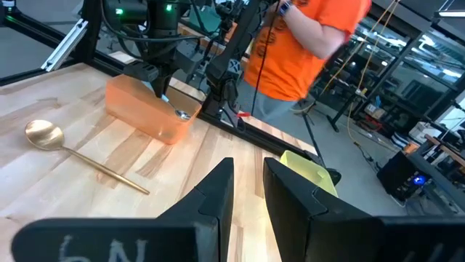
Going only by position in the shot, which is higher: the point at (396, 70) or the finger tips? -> the point at (396, 70)
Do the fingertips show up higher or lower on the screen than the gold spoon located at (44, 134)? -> lower
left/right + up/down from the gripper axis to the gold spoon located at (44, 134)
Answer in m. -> 0.290 m left, then 0.075 m down
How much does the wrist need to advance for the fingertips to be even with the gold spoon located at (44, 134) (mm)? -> 227 mm
